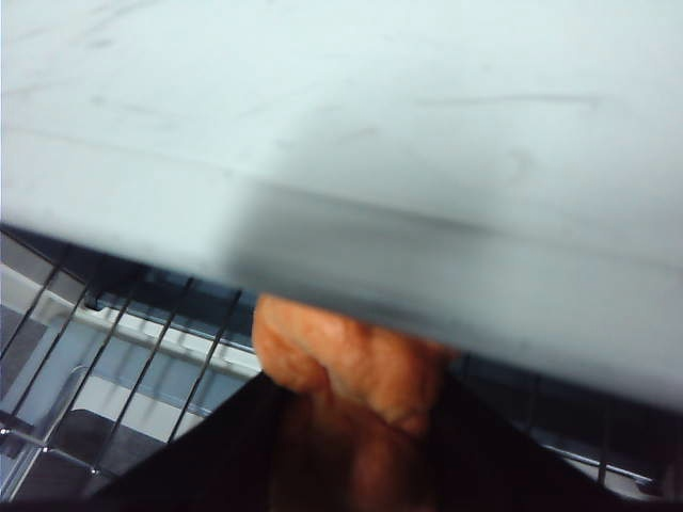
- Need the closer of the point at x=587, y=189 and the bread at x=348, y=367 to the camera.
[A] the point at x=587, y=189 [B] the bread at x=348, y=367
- A
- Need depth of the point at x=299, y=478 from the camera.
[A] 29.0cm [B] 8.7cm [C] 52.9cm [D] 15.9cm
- B
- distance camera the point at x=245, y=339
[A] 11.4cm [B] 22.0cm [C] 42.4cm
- B
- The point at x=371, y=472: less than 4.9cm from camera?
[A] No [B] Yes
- A
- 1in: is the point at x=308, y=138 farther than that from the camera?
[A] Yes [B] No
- A
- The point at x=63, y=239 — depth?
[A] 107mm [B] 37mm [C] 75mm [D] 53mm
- C
